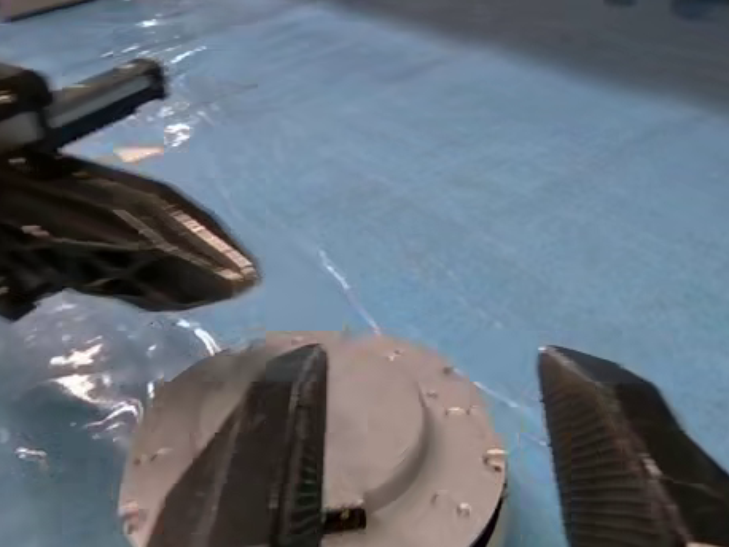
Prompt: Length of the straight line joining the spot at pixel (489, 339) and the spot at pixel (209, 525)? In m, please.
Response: About 0.19 metres

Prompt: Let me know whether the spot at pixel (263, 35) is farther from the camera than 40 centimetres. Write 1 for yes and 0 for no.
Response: 1

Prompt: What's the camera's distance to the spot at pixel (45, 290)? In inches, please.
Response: About 6 inches

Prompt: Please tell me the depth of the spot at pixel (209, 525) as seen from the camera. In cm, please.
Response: About 6 centimetres

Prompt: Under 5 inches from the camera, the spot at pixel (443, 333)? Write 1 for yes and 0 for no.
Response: 0

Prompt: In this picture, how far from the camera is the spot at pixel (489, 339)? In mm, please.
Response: About 239 millimetres

